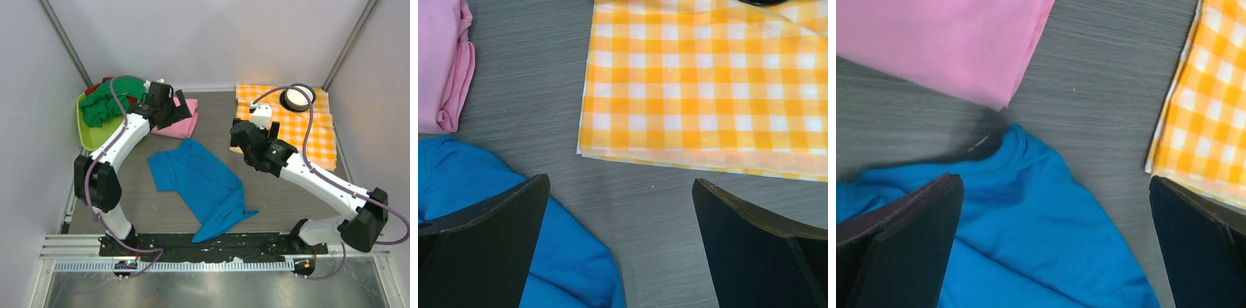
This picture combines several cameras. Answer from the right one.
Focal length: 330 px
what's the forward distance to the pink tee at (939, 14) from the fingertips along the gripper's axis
About 14.5 centimetres
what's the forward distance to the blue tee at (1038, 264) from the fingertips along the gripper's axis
About 3.8 centimetres
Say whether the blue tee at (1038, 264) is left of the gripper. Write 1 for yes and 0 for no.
1
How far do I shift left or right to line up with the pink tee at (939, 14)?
Left by 8.8 centimetres
